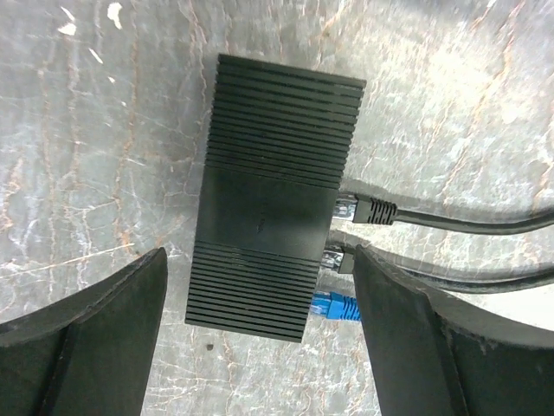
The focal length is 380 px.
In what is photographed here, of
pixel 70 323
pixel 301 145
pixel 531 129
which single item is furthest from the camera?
pixel 531 129

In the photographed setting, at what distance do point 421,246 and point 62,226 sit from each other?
20.8 centimetres

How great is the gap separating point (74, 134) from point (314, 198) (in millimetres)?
132

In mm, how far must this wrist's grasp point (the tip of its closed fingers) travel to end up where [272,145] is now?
53

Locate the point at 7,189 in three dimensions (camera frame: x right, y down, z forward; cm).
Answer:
(-15.3, -1.1, 20.7)

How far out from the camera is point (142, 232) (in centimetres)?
21.5

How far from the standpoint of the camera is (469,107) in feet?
0.628

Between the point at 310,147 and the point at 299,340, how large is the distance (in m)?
0.105

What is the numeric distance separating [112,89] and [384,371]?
0.584ft

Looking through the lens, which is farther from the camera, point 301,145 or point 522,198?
point 522,198

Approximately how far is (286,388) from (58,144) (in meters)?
0.206

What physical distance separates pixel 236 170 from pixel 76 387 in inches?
4.60

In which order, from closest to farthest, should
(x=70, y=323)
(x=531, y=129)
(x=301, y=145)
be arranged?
(x=70, y=323) < (x=301, y=145) < (x=531, y=129)

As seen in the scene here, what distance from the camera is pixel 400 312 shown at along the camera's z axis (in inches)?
3.93

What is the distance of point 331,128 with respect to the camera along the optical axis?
0.169 metres

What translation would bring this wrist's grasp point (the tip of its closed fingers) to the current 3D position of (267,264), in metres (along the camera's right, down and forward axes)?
(0.001, 0.010, 0.042)

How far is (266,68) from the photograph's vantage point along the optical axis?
160mm

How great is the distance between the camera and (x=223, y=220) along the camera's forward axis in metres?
0.184

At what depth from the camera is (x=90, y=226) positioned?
214 millimetres

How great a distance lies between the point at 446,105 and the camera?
19.1cm

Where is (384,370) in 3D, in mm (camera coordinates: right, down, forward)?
(33, 49, 114)

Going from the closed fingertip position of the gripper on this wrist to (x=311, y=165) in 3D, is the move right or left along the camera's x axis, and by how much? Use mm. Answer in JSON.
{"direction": "right", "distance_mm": 22}

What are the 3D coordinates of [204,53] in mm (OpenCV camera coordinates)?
(-36, -76, 184)

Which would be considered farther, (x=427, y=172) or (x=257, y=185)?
(x=427, y=172)

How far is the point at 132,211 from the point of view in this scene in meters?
0.211

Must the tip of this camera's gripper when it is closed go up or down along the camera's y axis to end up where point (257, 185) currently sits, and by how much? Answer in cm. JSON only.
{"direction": "up", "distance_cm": 2.9}

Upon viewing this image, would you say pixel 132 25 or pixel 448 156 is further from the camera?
pixel 448 156
